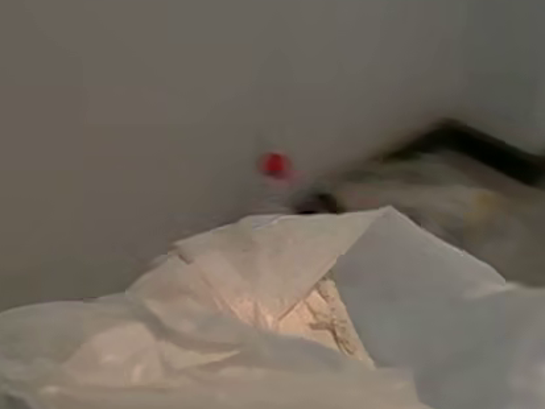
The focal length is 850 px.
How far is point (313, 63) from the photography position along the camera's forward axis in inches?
46.90

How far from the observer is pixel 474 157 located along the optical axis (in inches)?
58.87

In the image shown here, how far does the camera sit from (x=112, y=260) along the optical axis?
1.066 m

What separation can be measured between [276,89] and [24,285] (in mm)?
426

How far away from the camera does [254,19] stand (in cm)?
107.0

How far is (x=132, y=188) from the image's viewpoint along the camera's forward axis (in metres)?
1.036

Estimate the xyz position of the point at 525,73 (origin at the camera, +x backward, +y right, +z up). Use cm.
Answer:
(-139.4, 38.3, 19.5)

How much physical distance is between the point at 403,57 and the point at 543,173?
1.030 ft

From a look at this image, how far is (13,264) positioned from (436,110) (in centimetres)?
80.5

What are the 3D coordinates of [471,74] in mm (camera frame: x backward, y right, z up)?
(-1460, 316, 204)

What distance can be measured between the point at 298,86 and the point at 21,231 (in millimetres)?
443

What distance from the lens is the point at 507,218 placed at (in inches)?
47.99

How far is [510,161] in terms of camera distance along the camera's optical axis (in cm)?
145.5

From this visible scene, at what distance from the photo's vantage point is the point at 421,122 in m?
1.462

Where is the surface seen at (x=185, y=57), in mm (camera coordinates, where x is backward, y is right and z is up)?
(-1010, -104, 168)

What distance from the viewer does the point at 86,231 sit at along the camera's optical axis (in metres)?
1.008
